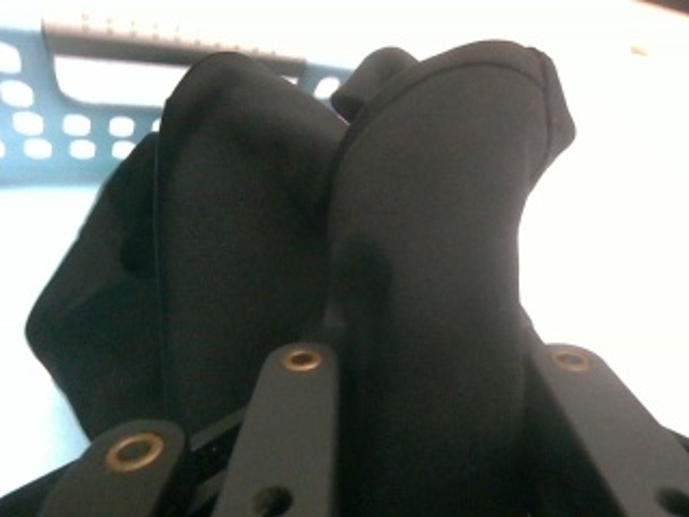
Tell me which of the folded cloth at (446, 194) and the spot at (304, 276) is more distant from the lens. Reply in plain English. The spot at (304, 276).
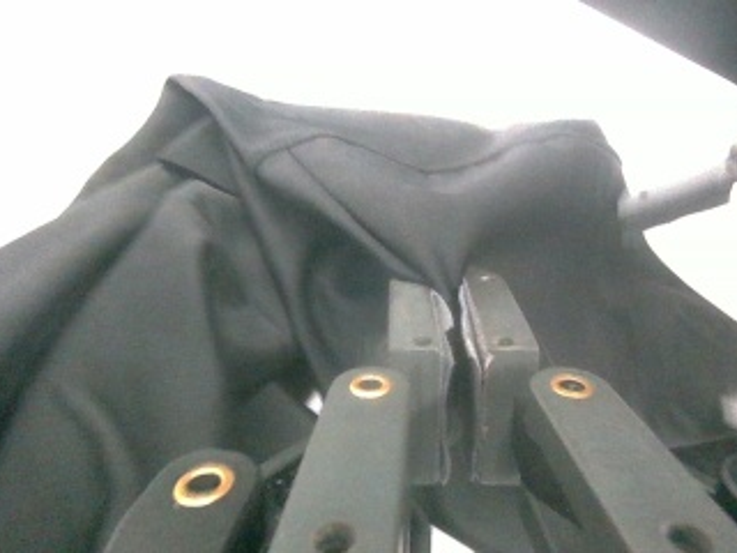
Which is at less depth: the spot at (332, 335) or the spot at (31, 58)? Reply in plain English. I'd say the spot at (332, 335).
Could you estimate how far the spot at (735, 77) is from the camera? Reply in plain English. Around 34.5 cm.
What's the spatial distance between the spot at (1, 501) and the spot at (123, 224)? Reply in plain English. 8.2 cm
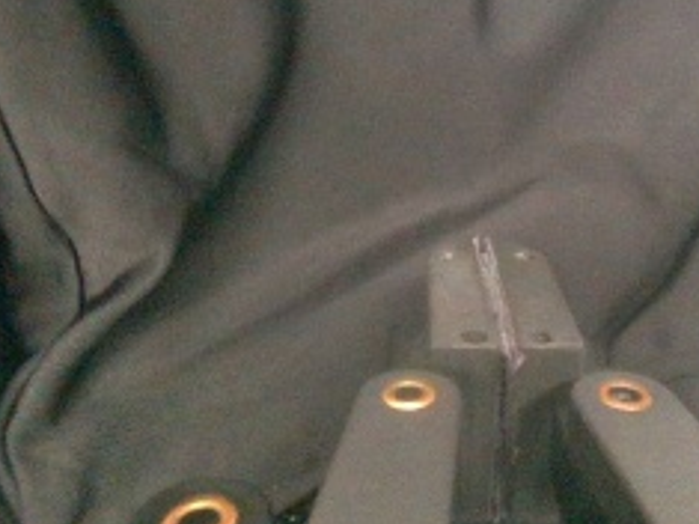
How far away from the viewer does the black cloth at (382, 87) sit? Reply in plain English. 13.2 cm.
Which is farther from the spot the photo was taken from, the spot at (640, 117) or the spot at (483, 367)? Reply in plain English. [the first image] It would be the spot at (640, 117).
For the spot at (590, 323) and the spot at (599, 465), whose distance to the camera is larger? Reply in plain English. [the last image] The spot at (590, 323), it's more distant.
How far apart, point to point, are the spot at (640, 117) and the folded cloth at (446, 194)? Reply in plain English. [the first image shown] Approximately 39.5 cm.
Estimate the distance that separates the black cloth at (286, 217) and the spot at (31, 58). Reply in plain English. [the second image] Around 13.5 cm, point to point.
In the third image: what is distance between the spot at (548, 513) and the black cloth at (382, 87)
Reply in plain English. roughly 8.7 cm
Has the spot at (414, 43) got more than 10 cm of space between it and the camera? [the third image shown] Yep.
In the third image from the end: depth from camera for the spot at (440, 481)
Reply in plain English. That's 6.8 cm.
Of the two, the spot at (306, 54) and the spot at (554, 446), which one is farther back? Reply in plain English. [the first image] I think the spot at (306, 54).
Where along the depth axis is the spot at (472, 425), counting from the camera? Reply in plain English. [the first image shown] Roughly 6.9 cm.
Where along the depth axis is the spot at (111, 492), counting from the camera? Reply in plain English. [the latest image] I'd estimate 12.5 cm.
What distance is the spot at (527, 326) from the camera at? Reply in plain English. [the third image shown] Roughly 8.3 cm from the viewpoint.
